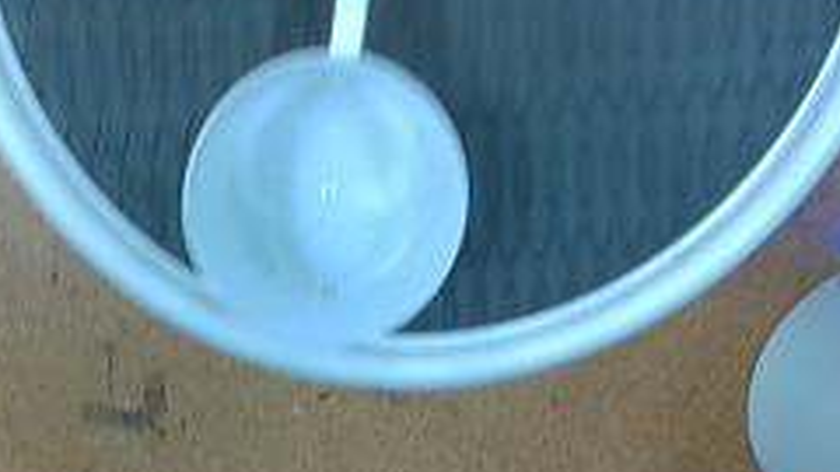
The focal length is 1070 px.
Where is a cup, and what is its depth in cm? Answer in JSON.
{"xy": [330, 183], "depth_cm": 33.8}
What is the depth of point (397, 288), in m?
0.308
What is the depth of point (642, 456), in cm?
56.1
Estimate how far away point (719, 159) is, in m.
0.344
